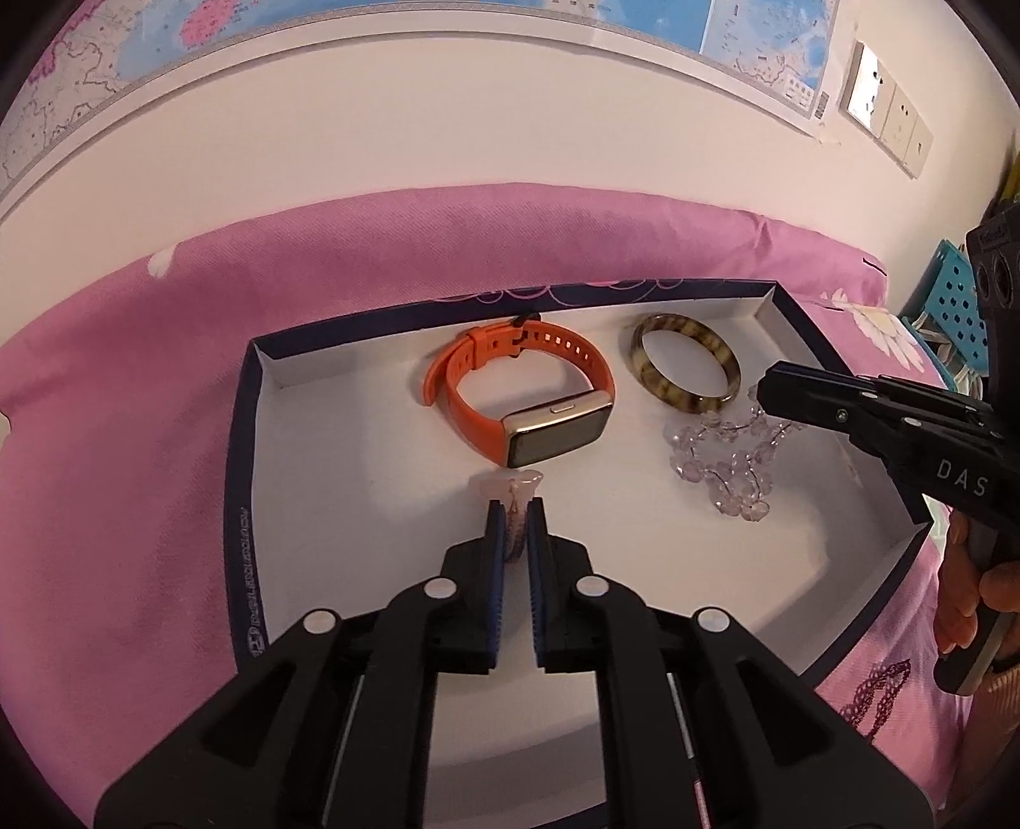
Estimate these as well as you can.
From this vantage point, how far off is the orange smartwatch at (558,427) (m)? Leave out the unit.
0.133
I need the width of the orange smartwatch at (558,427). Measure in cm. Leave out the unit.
6.6
